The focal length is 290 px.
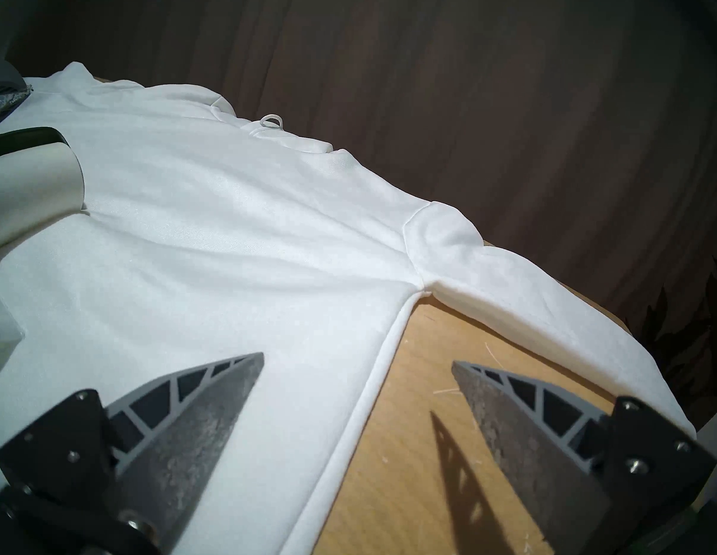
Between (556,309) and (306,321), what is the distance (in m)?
0.27

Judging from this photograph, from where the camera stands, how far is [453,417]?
0.14 meters

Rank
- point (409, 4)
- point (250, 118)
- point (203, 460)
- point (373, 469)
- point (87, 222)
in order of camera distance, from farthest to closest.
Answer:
point (250, 118), point (409, 4), point (87, 222), point (373, 469), point (203, 460)

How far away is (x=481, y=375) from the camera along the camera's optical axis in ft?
0.30

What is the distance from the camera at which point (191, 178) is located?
22.2cm

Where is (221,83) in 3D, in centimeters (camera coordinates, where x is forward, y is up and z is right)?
(98.2, 73.1, -51.1)

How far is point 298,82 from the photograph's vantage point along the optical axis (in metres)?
0.93

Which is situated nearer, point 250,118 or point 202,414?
point 202,414

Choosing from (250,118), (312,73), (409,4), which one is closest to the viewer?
(409,4)

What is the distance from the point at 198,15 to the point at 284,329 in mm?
1393

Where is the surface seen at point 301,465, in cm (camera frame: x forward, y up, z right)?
(9.3, -6.5, -2.0)

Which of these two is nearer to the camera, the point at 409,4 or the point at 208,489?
the point at 208,489

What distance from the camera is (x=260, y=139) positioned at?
36.2 cm

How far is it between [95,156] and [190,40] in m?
1.19

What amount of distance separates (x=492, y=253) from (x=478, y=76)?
753 millimetres

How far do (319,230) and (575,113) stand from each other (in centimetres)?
92.7

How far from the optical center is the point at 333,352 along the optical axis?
0.13 meters

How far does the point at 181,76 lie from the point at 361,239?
1307 millimetres

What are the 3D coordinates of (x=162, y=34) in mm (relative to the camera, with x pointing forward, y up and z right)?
(942, 1010, -808)

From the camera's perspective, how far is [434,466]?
111 millimetres

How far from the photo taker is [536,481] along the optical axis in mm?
61

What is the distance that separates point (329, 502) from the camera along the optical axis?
8.8 centimetres

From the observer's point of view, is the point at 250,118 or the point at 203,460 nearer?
the point at 203,460
